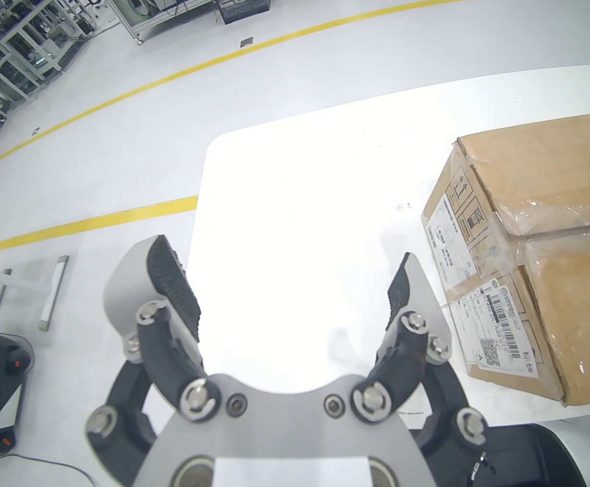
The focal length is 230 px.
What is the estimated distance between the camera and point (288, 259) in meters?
0.40

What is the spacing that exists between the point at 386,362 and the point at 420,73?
5.769ft

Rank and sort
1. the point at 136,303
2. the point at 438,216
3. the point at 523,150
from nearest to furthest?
the point at 136,303, the point at 523,150, the point at 438,216

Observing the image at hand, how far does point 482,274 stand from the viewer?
22.6 cm

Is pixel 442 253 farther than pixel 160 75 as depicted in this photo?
No

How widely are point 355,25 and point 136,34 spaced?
2.54 meters

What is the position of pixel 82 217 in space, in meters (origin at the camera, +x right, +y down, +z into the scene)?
(-1.500, -0.183, 1.506)

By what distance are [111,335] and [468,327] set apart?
1.47m

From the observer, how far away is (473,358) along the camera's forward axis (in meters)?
0.27

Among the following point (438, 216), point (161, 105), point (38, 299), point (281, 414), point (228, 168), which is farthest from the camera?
point (161, 105)

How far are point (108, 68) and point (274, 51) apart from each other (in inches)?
86.88

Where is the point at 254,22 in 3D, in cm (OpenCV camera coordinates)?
(-36.6, -202.3, 198.3)

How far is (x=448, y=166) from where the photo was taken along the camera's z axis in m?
0.26

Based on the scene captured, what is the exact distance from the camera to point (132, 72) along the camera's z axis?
220.8 cm

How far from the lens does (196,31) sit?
220.0 cm

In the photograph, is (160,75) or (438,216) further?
(160,75)

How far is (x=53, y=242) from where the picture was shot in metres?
1.49

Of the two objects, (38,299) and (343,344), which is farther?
(38,299)

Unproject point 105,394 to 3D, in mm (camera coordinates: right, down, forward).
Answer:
(-897, 715, 994)

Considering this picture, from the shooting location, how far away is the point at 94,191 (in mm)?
1587

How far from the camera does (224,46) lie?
1.94m

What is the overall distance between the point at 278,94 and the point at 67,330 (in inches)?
75.71

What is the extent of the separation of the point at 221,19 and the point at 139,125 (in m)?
1.47
